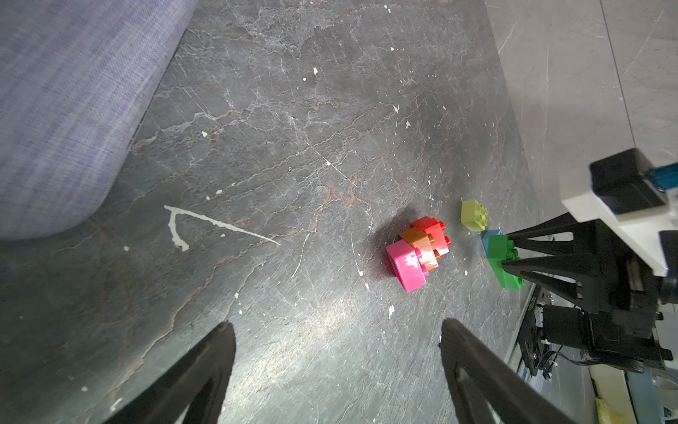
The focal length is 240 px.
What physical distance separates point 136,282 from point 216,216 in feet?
0.15

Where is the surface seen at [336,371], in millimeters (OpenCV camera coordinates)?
(-1, 119, 178)

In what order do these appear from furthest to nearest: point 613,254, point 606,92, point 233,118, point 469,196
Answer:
point 606,92
point 469,196
point 613,254
point 233,118

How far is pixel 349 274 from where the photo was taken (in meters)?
0.20

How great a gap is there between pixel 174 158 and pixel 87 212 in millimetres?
50

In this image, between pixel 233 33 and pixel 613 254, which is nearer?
pixel 233 33

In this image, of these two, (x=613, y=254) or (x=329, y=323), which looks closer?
(x=329, y=323)

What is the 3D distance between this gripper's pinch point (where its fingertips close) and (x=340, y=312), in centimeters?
9.8

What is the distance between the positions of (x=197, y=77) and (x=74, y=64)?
6.6 centimetres

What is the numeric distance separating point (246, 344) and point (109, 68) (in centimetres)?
14.3

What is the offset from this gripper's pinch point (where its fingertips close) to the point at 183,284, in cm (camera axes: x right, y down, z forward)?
(-8.4, -0.9, 3.3)

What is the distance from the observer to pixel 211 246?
0.14 metres

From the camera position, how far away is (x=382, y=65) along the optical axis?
272 mm

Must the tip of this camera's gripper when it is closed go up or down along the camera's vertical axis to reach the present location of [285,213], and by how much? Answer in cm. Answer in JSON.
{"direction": "up", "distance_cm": 4.3}

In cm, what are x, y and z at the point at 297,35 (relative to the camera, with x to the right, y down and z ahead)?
(-3.4, -13.3, 20.1)

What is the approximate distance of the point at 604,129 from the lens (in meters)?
0.55

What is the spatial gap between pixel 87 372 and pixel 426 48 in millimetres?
442

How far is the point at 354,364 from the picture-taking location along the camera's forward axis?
0.19 m

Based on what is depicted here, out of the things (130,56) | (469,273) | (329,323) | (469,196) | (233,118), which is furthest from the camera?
(469,196)

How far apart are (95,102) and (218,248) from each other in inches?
3.23

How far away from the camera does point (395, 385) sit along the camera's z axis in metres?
0.21

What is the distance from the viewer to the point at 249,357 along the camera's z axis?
0.14m

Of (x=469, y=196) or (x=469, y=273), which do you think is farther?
(x=469, y=196)

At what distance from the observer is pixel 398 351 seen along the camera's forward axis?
0.729ft

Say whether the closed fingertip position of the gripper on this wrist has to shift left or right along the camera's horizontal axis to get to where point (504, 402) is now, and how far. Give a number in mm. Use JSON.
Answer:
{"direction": "right", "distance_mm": 43}

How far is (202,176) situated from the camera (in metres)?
0.14

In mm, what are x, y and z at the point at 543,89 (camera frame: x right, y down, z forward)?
(516, -264, 594)
